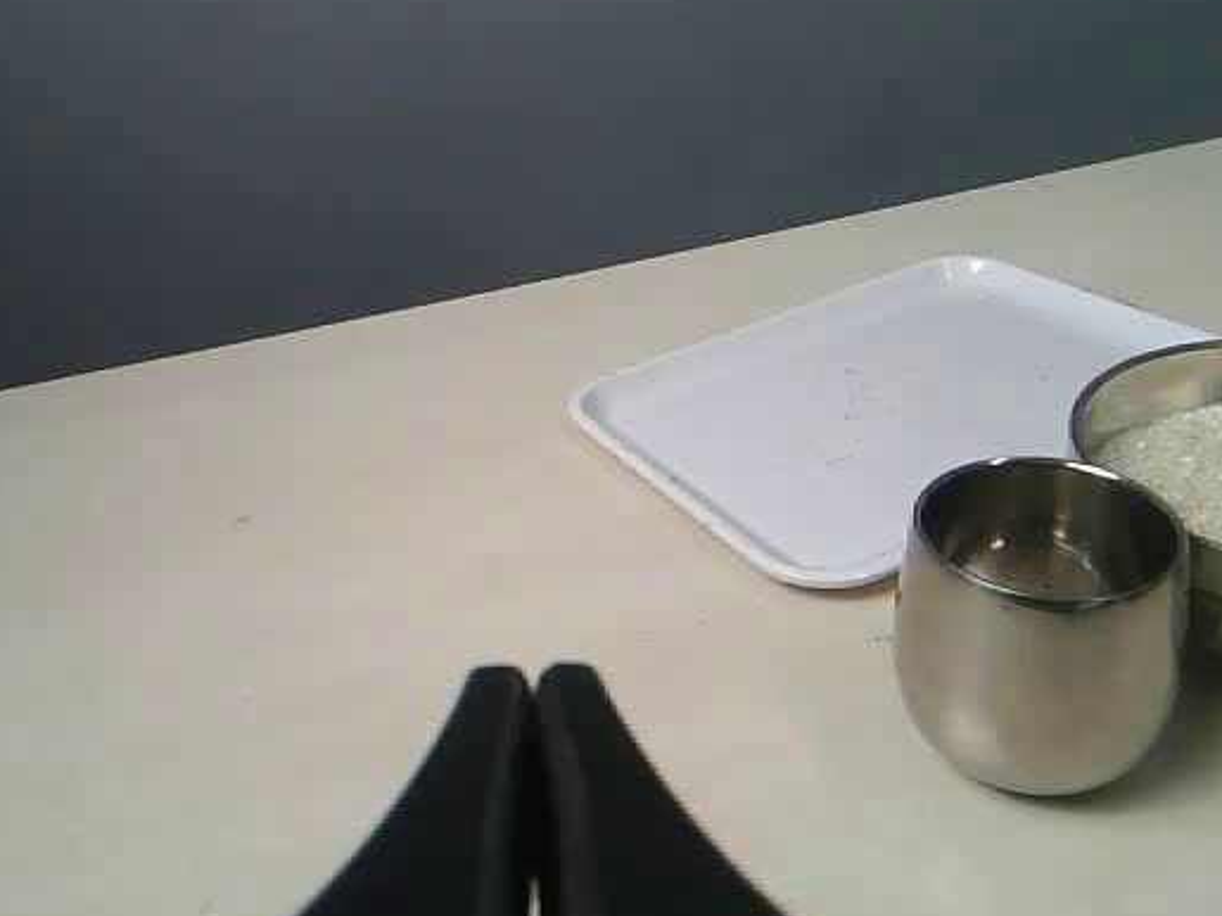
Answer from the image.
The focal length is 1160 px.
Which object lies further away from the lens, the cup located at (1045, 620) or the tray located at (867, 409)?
The tray is farther.
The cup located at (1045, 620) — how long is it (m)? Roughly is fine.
Probably 0.11 m.
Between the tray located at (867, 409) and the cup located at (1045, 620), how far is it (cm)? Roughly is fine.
Somewhere around 25 cm.
